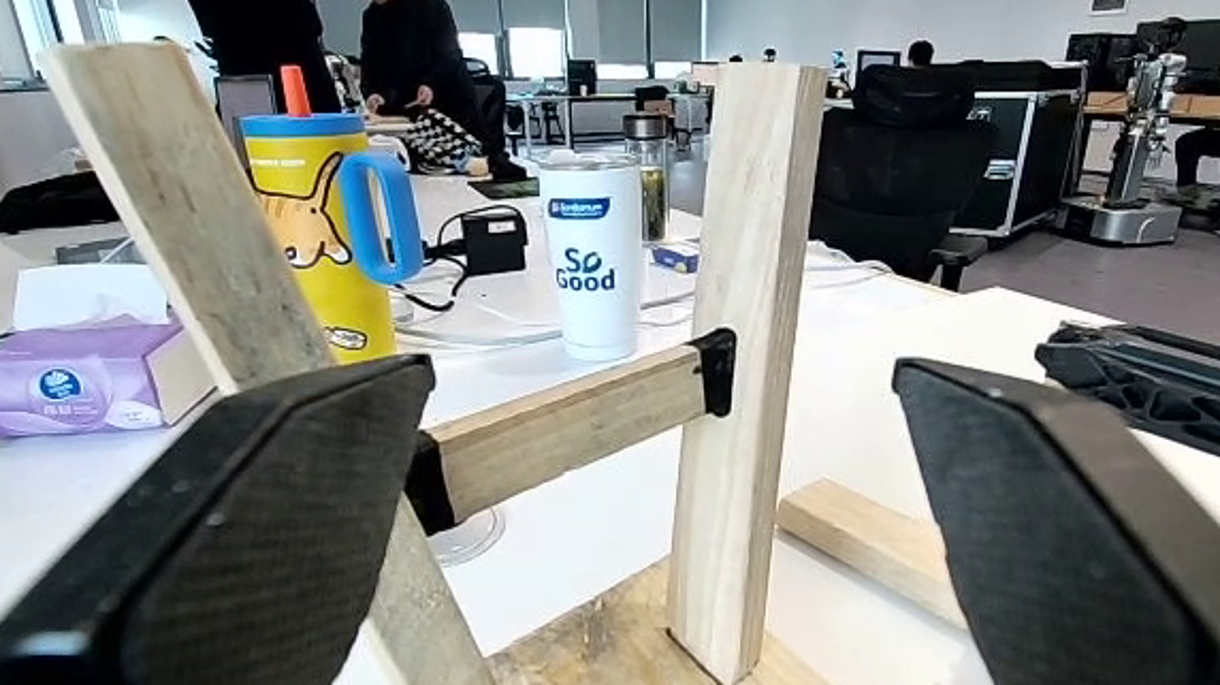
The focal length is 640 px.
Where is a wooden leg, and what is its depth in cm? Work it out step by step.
Pixel: (766, 133)
Opposite edges: (706, 668), (775, 64)
Size in the image = √((775 − 706)² + (668 − 64)²) = 608 px
Real size ≈ 21.5 cm
Depth = focal length × real size / size in the image = 640 × 21.5 / 608 = 22.6 cm
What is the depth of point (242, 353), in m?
0.119
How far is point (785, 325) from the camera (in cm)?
22.2
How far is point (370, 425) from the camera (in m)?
0.080
